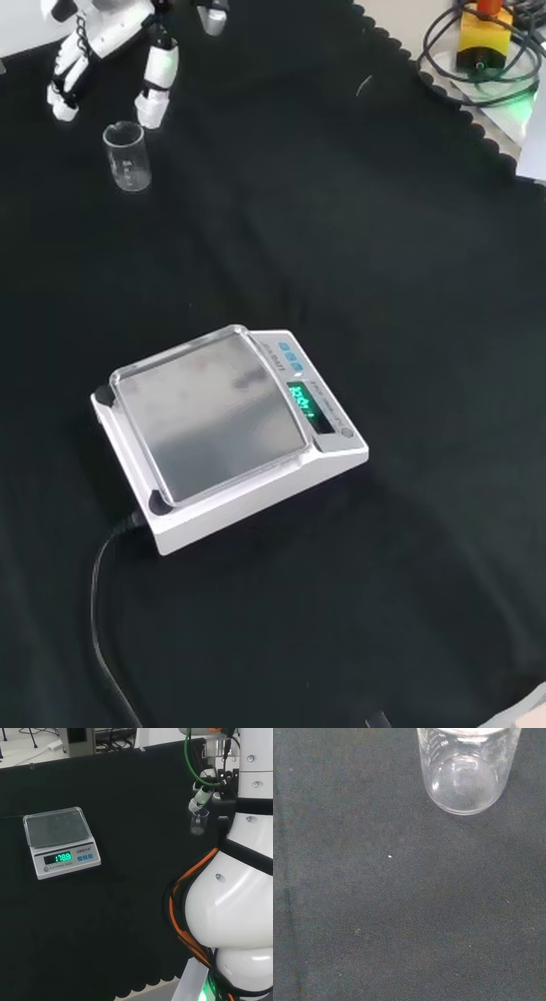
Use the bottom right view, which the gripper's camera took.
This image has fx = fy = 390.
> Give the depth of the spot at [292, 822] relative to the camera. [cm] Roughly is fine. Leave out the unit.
24
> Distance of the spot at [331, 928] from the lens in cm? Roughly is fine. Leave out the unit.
22
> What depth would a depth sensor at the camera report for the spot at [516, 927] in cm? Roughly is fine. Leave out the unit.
21
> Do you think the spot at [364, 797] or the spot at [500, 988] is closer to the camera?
spot at [500, 988]
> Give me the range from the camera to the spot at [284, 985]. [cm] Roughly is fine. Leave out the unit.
21
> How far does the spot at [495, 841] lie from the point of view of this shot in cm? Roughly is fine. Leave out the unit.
23
